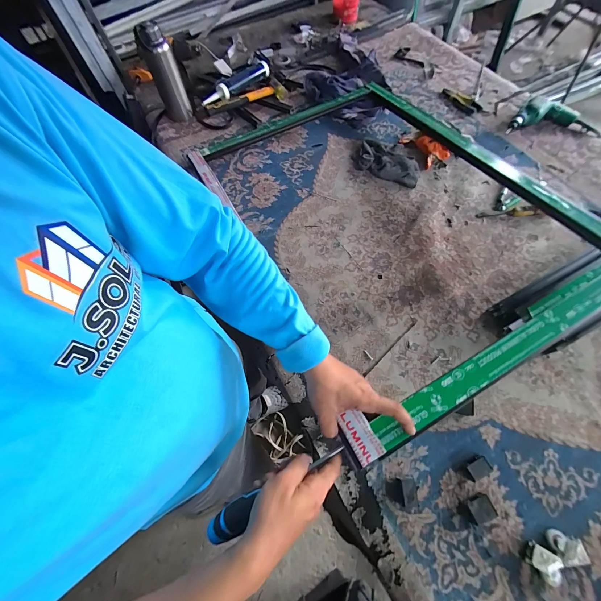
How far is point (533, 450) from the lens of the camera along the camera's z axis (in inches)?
20.35

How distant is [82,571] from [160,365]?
165 mm

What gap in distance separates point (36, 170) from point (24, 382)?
0.13 m

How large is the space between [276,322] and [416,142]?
0.89 m

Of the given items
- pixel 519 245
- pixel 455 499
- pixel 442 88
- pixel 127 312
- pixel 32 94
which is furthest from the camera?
pixel 442 88

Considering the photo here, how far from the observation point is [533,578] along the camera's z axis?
44.1cm

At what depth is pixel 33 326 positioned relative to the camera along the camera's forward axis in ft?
0.53

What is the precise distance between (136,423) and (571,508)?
0.72 m

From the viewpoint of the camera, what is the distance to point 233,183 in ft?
2.72

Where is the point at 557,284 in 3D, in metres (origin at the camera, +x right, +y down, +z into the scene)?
(0.574, -0.035, 0.604)

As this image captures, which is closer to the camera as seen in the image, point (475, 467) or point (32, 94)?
point (32, 94)

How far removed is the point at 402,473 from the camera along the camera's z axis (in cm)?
50.3

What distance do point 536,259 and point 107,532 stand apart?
0.96 m

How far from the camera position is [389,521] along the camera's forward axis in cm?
47.3

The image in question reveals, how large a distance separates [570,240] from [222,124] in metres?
1.12

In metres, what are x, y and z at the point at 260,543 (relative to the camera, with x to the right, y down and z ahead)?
(-0.039, 0.241, 0.268)

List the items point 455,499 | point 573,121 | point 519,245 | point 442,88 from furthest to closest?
point 442,88 > point 573,121 > point 519,245 > point 455,499

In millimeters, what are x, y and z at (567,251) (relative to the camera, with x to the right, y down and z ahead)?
(699, -129, 710)

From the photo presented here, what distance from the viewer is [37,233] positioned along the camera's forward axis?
16.2 cm

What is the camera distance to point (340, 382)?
1.142ft

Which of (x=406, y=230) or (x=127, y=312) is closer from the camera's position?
(x=127, y=312)

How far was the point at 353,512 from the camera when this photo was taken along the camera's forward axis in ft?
1.58

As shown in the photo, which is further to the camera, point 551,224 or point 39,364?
point 551,224
